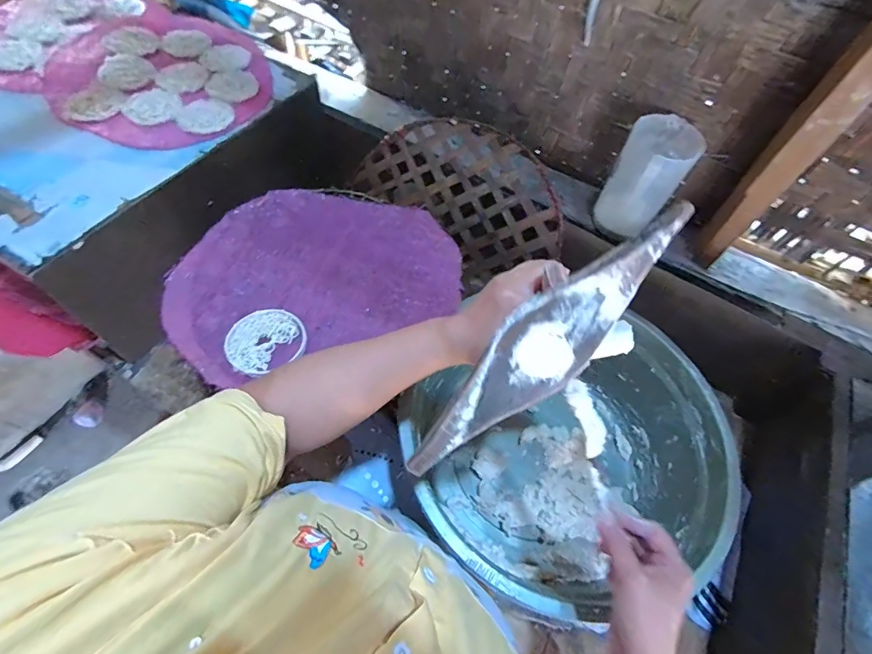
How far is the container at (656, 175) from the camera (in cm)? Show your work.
Endpoints: (684, 118), (601, 230)
Real size ≈ 23.3 cm
Size in the image = √((684 - 601)² + (230 - 118)²) = 139 px
Focal length ≈ 420 px
Distance = focal length × real size / size in the image = 420 × 23.3 / 139 = 70.4 cm
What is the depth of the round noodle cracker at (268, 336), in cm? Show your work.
Endpoints: (226, 359), (301, 321)
Real size ≈ 10.0 cm
Size in the image = √((301 - 226)² + (359 - 321)²) = 84 px
Distance = focal length × real size / size in the image = 420 × 10.0 / 84 = 50.0 cm
